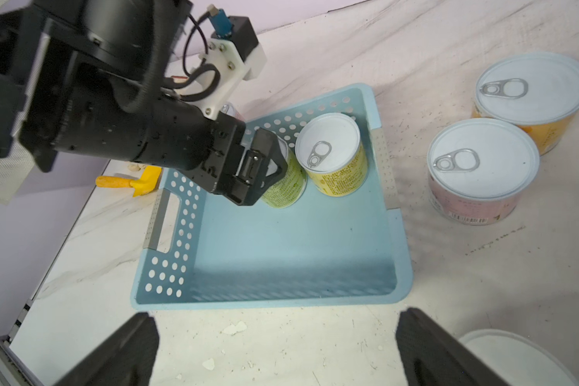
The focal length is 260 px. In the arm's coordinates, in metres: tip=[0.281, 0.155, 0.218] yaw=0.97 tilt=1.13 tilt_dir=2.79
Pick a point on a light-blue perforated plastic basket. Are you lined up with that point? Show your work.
Light-blue perforated plastic basket: at (269, 302)
Where the gripper would land, going straight down: (374, 352)
Error right in the picture ~ -0.066 m
Error up in the picture ~ 0.031 m
Picture right, in the arm's axes = (cos(yaw), sin(yaw)) = (cos(0.97), sin(0.97)) = (0.565, 0.825)
Picture up, in the arm's axes = (-sin(yaw), cos(yaw)) = (-0.825, 0.565)
Move = error right * picture right + error up * picture up = -0.066 * (0.565, 0.825) + 0.031 * (-0.825, 0.565) = (-0.063, -0.037) m
Target = tip + move = (0.281, 0.155) + (-0.063, -0.037) = (0.218, 0.118) m
Distance to move = sqrt((-0.063)**2 + (-0.037)**2) = 0.073 m
Lined up (within 0.02 m)? 0.073 >= 0.02, so no
